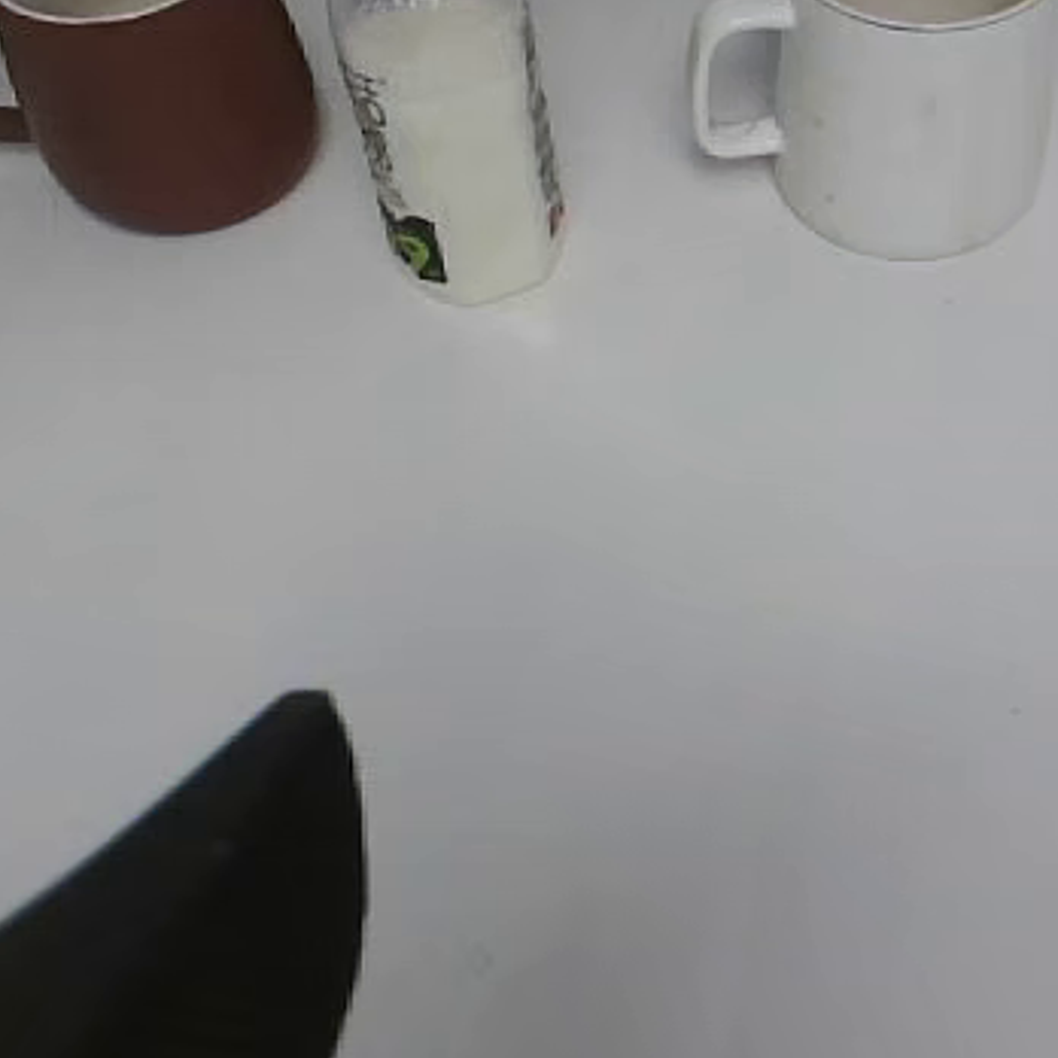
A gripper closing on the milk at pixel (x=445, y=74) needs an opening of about 5.1 centimeters.
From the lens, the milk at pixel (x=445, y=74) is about 39.8 centimeters away.
